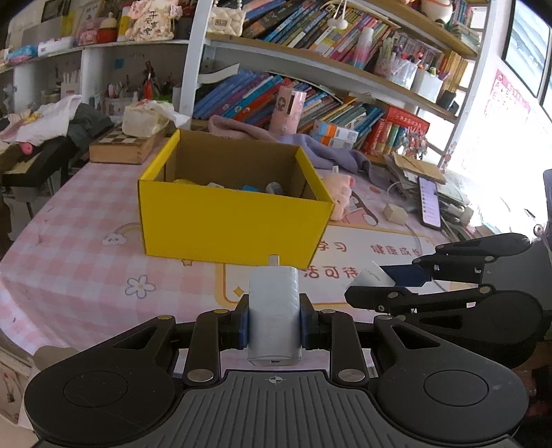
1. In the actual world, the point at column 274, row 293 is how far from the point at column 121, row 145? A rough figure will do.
It's about 554 mm.
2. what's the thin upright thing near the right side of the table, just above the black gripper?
it looks like a phone.
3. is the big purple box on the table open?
it's open, but it's yellow, not purple
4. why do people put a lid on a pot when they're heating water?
it keeps the heat in so the water boils faster.
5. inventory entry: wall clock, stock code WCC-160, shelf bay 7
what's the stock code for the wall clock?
the stock code is WCC-160.
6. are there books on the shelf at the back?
yes, there are lots of books back there.
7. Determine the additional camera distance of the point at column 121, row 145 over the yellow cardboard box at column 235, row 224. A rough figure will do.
By about 169 mm.
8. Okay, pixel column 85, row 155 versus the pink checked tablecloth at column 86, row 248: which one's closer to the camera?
Pretty sure it's the pink checked tablecloth at column 86, row 248.
